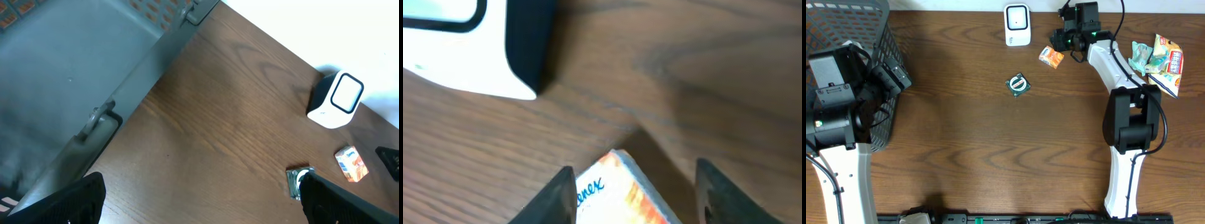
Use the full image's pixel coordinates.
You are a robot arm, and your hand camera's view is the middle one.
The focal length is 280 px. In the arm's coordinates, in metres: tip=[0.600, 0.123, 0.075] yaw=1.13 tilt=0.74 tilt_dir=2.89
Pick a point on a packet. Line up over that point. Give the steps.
Packet: at (624, 207)
Where the gripper would land: (645, 182)
Error right in the picture ≈ -0.010 m
Error up in the picture ≈ -0.011 m
Picture right, in the arm's axes = (cos(yaw), sin(yaw)) = (cos(1.13), sin(1.13)) = (0.427, 0.904)
Picture up, in the arm's axes = (-sin(yaw), cos(yaw)) = (-0.904, 0.427)
Move = error right * picture right + error up * picture up = -0.010 * (0.427, 0.904) + (-0.011) * (-0.904, 0.427) = (0.006, -0.014) m
Target = tip + move = (0.600, 0.123) + (0.006, -0.014) = (0.606, 0.109) m
Length of the move = sqrt(0.006^2 + (-0.014)^2) = 0.015 m
Lined up before the move (within 0.02 m)? 0.015 < 0.02, so yes
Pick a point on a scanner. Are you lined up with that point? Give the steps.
Scanner: at (454, 13)
Where the gripper would land: (645, 182)
Error right in the picture ≈ -0.090 m
Error up in the picture ≈ 0.081 m
Picture right, in the arm's axes = (cos(yaw), sin(yaw)) = (cos(1.13), sin(1.13)) = (0.427, 0.904)
Picture up, in the arm's axes = (-sin(yaw), cos(yaw)) = (-0.904, 0.427)
Move = error right * picture right + error up * picture up = -0.090 * (0.427, 0.904) + 0.081 * (-0.904, 0.427) = (-0.112, -0.047) m
Target = tip + move = (0.600, 0.123) + (-0.112, -0.047) = (0.488, 0.076) m
Length of the move = sqrt((-0.112)^2 + (-0.047)^2) = 0.121 m
Lined up (within 0.02 m)? 0.121 >= 0.02, so no
